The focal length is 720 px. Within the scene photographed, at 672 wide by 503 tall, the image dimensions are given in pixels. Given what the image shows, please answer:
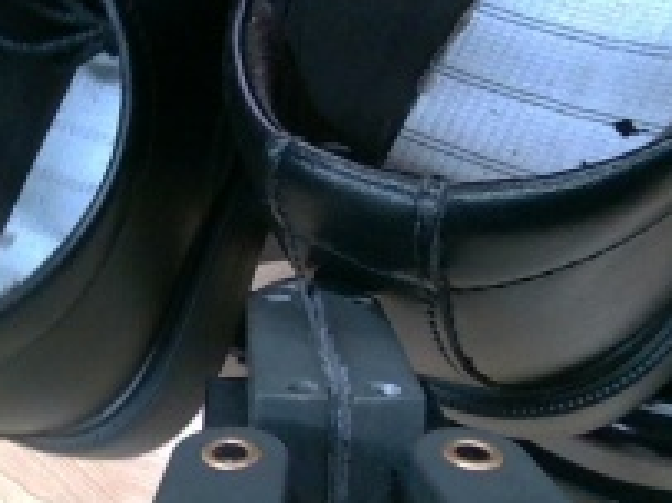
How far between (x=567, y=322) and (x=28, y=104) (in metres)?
0.159

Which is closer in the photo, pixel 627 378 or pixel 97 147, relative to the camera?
pixel 627 378

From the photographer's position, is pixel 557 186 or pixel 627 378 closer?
pixel 557 186

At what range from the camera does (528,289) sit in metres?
0.107

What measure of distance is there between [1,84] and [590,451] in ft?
0.597

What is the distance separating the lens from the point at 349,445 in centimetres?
8.1

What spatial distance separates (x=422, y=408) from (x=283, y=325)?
2.7cm

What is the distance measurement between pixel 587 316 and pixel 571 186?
5.4 cm

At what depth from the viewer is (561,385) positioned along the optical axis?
0.483 feet

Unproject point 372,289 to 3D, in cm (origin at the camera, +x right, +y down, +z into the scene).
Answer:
(0.5, 0.6, 11.1)

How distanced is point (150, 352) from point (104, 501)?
0.164 metres

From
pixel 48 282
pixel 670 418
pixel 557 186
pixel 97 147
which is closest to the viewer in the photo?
pixel 557 186

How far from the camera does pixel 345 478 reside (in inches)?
3.20

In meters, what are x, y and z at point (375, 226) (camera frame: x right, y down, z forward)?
(0.005, -0.003, 0.094)

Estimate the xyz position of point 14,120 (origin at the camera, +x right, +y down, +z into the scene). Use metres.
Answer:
(-0.094, -0.038, 0.203)

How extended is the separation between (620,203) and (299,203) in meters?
0.040

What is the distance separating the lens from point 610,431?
16.4 centimetres

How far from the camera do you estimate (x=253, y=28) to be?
0.127 meters

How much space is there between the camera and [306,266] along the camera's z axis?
0.390 feet

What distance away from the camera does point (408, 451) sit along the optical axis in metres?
0.075

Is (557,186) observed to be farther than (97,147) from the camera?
No

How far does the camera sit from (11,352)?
0.137 metres

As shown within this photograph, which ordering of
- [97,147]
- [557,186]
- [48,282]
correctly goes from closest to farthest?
[557,186] < [48,282] < [97,147]
